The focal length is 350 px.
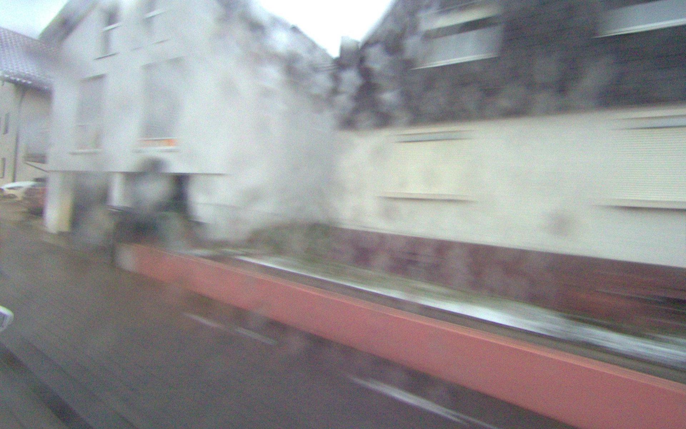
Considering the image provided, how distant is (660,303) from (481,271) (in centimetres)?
241

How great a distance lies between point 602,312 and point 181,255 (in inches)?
230

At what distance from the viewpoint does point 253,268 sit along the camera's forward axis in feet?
18.3

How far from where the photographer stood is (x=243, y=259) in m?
6.19

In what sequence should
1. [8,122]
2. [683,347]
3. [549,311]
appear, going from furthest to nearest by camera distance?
[8,122]
[549,311]
[683,347]

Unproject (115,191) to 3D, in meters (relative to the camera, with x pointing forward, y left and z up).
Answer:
(10.23, 6.66, 0.92)

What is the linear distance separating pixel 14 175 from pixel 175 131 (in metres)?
17.5

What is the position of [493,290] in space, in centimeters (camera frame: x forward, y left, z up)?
(603, -255, -109)

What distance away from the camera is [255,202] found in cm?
885

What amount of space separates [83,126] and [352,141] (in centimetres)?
940

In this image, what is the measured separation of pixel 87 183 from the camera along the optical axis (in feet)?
39.8

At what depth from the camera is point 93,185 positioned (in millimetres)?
11942

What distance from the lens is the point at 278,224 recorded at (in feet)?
31.7

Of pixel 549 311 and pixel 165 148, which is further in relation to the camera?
pixel 165 148

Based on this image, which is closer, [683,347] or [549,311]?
[683,347]

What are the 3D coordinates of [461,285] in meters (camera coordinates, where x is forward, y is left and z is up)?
(6.32, -2.10, -1.05)

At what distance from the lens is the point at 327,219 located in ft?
38.9

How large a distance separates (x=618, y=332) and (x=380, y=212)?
4445 millimetres

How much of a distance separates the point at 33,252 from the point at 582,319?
32.5ft

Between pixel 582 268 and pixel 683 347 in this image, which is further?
pixel 582 268

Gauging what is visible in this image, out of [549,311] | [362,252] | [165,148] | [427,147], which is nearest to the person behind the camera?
[549,311]

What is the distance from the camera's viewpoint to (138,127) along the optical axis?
31.9ft

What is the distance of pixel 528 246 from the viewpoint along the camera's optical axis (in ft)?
19.2
